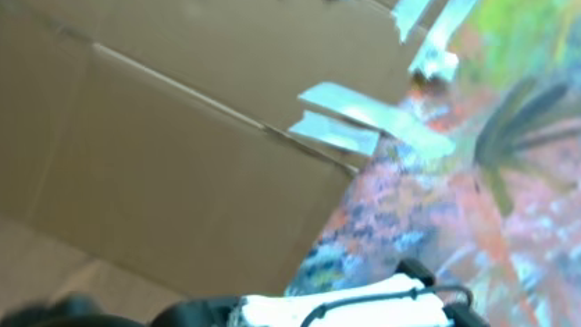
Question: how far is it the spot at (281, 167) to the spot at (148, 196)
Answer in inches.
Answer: ~11.7 in

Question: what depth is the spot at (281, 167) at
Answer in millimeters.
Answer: ~952 mm

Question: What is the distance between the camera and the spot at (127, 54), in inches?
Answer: ~34.5 in

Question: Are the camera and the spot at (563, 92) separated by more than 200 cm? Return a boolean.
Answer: false

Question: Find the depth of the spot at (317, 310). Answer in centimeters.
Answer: ~35.7 cm

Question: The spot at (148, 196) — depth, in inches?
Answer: ~37.6 in

